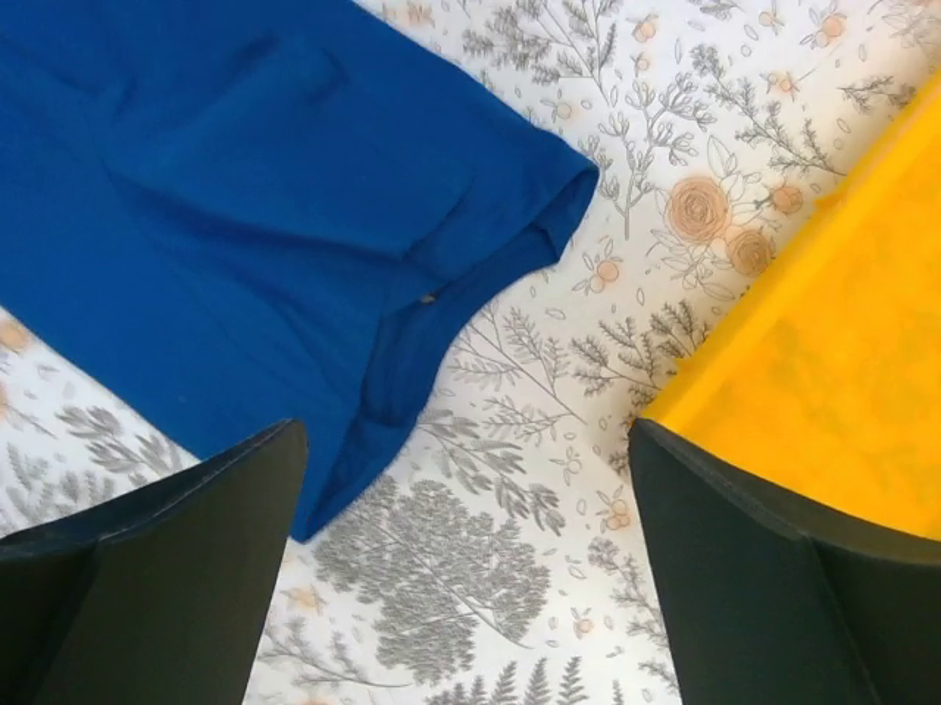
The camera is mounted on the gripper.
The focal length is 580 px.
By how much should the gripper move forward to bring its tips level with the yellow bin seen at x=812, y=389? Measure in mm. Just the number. 126
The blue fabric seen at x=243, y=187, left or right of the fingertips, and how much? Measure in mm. left 109
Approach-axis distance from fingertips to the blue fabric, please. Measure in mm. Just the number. 159
